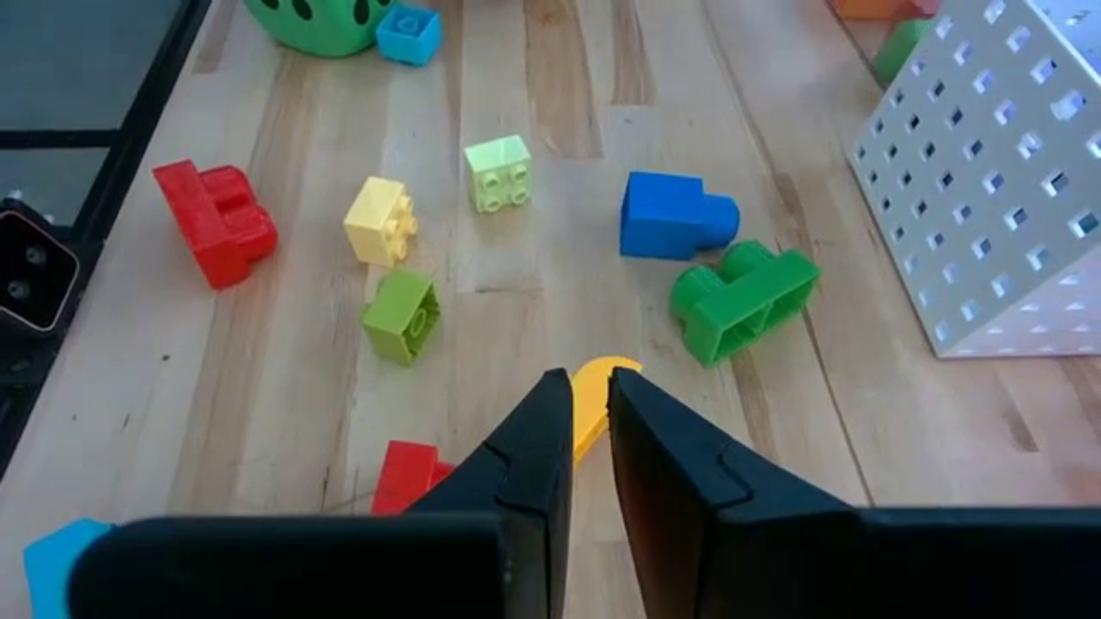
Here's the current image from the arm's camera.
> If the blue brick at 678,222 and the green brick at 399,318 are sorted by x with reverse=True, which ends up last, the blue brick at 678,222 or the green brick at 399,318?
the green brick
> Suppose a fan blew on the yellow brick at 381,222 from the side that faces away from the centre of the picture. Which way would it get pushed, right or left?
right
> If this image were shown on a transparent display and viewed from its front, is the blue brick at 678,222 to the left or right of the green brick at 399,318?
right
